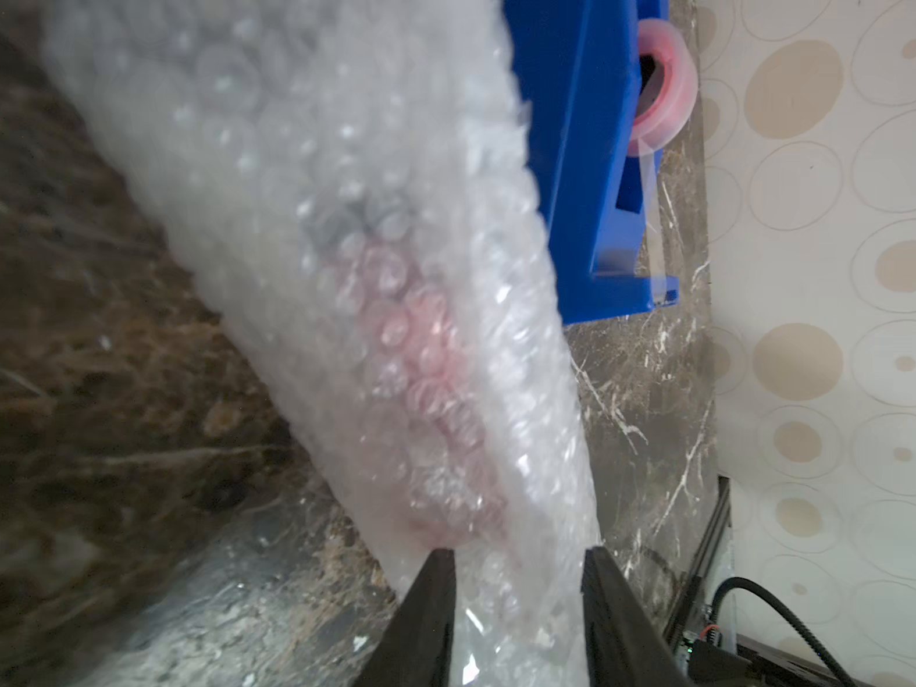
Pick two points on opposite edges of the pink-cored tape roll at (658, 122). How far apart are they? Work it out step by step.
Actual size ≈ 2.3 cm
Opposite edges: (643, 87), (697, 91)
Apparent size = √((697 − 643)² + (91 − 87)²) = 54 px
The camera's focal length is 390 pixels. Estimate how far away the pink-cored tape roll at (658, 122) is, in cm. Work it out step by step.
Depth = focal length × actual size / apparent size = 390 × 2.3 / 54 = 16.6 cm
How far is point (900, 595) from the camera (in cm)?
53.0
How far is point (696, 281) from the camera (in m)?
0.479
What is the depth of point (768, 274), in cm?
55.7
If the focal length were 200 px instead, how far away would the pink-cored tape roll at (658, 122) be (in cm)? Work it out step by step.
Depth = focal length × actual size / apparent size = 200 × 2.3 / 54 = 8.5 cm
